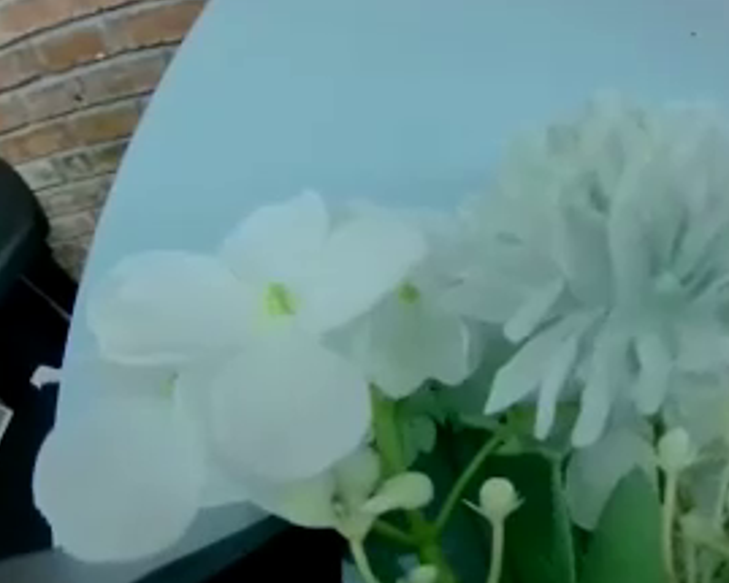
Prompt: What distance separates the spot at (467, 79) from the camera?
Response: ~7.6 in.

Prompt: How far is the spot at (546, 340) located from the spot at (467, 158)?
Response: ~4.4 in.

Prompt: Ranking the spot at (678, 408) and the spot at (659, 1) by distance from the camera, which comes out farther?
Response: The spot at (659, 1).

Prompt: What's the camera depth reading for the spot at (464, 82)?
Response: ~7.6 in.

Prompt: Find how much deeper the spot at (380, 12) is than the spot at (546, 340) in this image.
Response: ~6.6 in.

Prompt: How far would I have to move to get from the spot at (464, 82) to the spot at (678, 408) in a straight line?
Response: ~7.3 in.

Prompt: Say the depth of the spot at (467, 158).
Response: ~6.5 in.

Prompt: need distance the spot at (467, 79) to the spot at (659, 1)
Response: ~10.3 in.

